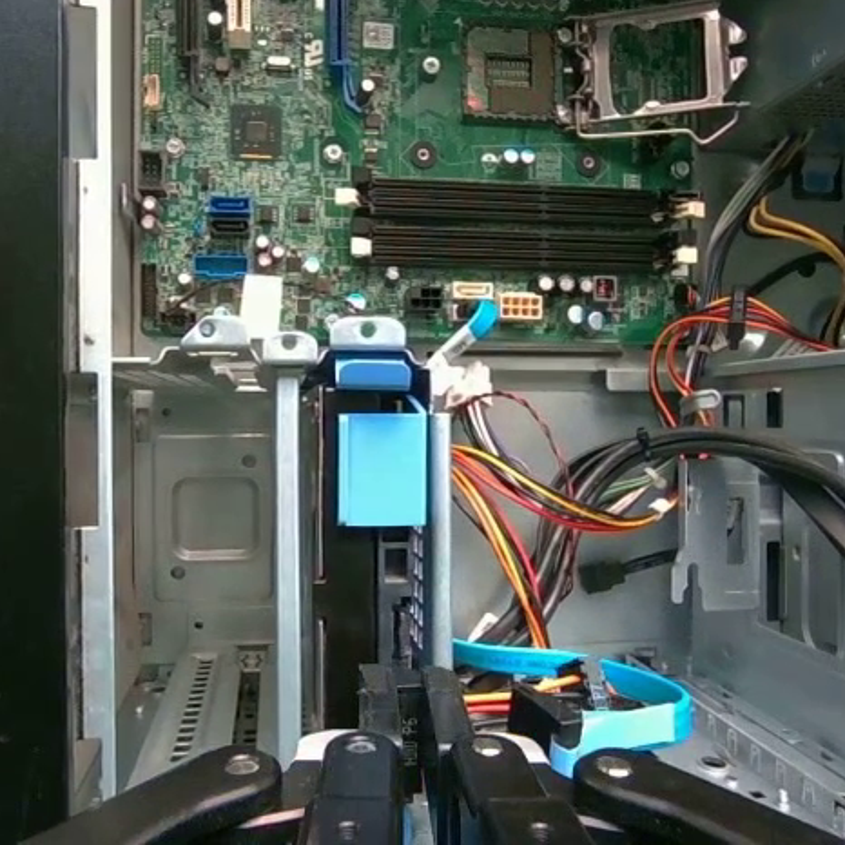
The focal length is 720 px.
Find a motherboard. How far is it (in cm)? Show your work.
Pixel: (356, 151)
Edge pixels: (136, 162), (689, 162)
Size in the image = 689 - 136 = 553 px
Actual size: about 24.7 cm
Distance = focal length * actual size / size in the image = 720 * 24.7 / 553 = 32.2 cm
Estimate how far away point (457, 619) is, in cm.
33.0
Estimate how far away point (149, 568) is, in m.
0.314
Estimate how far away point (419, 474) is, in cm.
16.9
